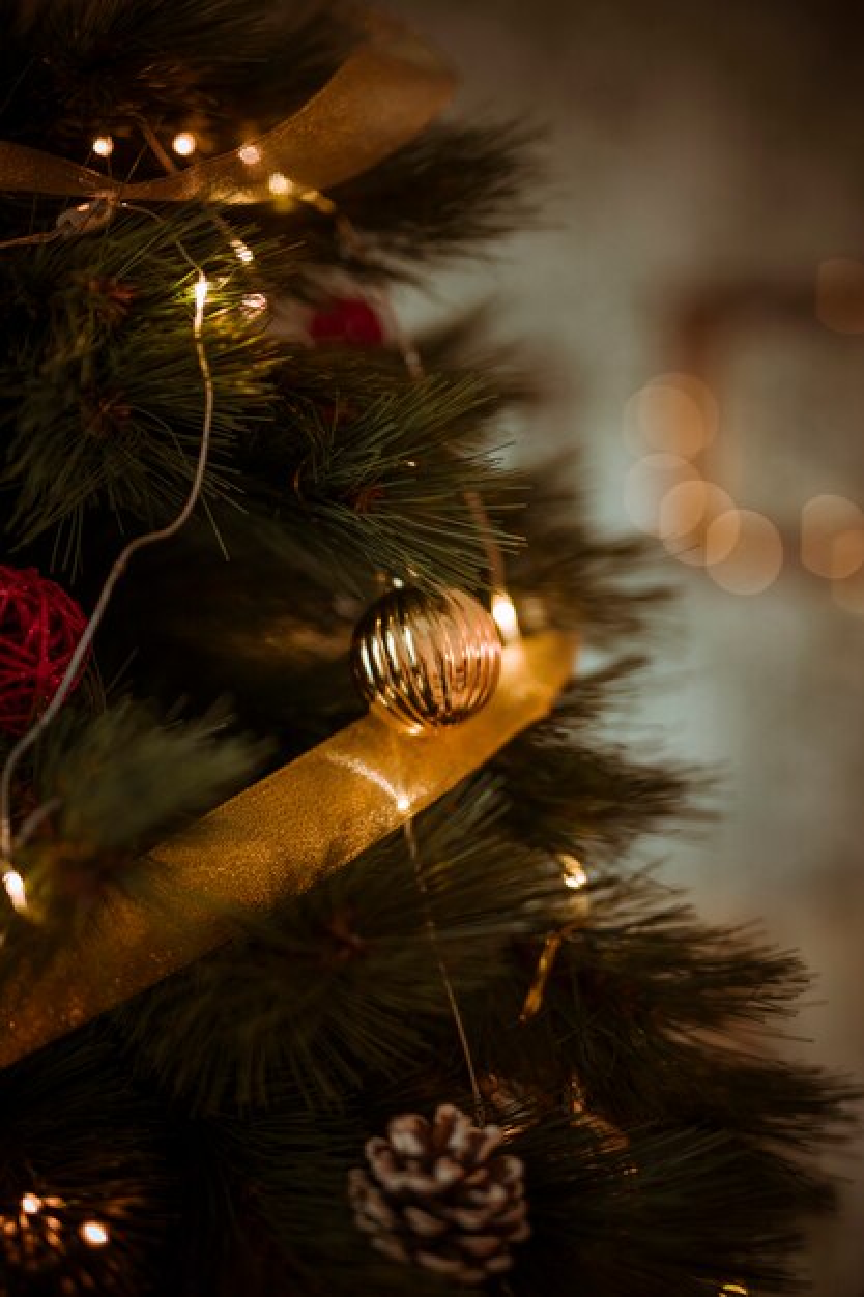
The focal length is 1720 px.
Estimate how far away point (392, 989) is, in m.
0.580
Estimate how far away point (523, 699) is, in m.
0.793
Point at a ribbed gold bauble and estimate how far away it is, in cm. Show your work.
Position in the image: (427, 657)
Opposite edges: (353, 651), (500, 664)
Size in pixels = √((500 − 353)² + (664 − 651)²) = 148 px
Physical size ≈ 6.2 cm
Depth = focal length × physical size / size in pixels = 1720 × 6.2 / 148 = 72.1 cm
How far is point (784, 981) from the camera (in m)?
0.726
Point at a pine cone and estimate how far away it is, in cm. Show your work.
Position in the image: (442, 1196)
Opposite edges: (367, 1144), (512, 1244)
Size in pixels = √((512 − 367)² + (1244 − 1144)²) = 176 px
Physical size ≈ 6.1 cm
Depth = focal length × physical size / size in pixels = 1720 × 6.1 / 176 = 59.6 cm
